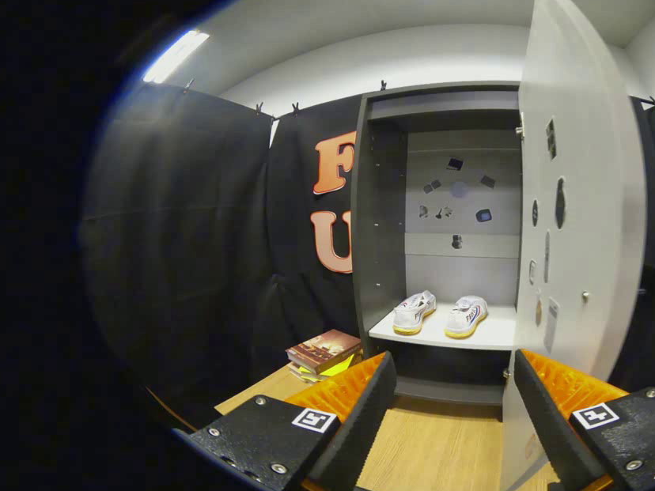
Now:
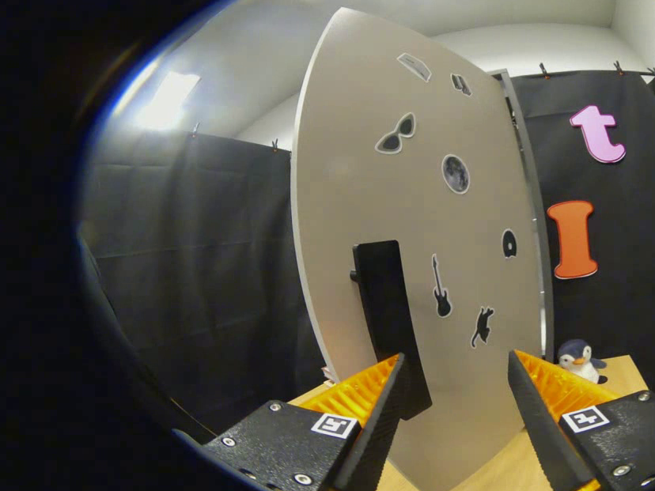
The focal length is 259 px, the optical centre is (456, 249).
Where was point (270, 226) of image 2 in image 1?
[240, 193]
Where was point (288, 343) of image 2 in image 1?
[246, 319]
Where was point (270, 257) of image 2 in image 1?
[236, 226]
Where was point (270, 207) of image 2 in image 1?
[242, 173]
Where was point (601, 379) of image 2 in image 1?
hidden
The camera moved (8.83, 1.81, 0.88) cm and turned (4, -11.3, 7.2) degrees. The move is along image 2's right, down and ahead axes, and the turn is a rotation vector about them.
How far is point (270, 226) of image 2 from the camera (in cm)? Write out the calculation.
In image 1: (240, 193)
Lens distortion: too large to triangulate
Depth by eye ~ 103.8 cm
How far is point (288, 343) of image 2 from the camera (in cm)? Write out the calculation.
In image 1: (246, 319)
Lens distortion: too large to triangulate
Depth by eye ~ 95.9 cm
